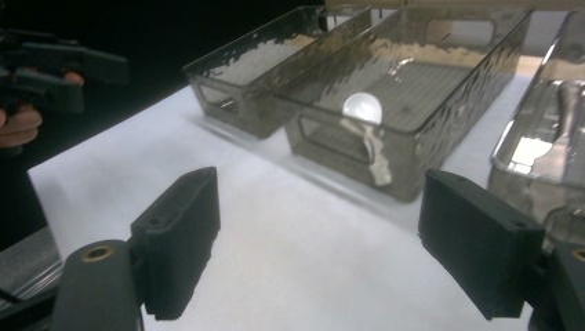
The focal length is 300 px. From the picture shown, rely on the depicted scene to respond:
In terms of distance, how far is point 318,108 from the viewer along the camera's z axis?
0.262 meters

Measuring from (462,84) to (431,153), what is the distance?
0.199 ft

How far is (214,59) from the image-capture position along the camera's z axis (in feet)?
1.450

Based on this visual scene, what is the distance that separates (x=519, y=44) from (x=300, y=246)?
0.324 m

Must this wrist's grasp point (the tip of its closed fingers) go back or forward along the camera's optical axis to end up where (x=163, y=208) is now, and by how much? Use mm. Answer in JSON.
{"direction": "back", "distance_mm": 40}

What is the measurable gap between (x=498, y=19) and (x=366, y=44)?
15.2 centimetres

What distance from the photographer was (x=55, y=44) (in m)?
0.288

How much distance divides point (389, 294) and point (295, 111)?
6.90 inches

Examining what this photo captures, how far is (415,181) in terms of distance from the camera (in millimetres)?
245

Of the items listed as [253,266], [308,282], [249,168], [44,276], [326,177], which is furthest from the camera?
[44,276]

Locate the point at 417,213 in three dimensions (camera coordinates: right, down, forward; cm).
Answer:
(10.5, 4.0, 25.1)

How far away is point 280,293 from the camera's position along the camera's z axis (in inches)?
8.80

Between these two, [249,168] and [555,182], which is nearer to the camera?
[555,182]

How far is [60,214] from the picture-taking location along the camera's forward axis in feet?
1.164

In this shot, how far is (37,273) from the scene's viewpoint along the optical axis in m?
1.160

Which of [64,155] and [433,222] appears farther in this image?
[64,155]

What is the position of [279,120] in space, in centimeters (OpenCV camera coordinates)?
(-1.6, -5.8, 38.6)

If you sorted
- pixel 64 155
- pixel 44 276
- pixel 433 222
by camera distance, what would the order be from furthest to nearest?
pixel 44 276 > pixel 64 155 > pixel 433 222

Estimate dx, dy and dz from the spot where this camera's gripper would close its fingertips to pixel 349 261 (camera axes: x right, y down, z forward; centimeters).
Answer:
(3.6, 6.7, 11.8)

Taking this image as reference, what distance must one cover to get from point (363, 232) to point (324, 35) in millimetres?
272

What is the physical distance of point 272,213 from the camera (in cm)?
28.5

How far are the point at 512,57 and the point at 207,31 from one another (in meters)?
0.885

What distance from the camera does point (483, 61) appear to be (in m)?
0.260

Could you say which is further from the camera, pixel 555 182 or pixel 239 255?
pixel 239 255

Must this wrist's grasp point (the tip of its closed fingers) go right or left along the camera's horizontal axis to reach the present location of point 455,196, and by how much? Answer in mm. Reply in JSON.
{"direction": "right", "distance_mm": 36}

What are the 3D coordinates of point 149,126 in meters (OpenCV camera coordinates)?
(-0.228, -0.063, 0.478)

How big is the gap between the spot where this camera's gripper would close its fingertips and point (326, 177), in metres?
0.195
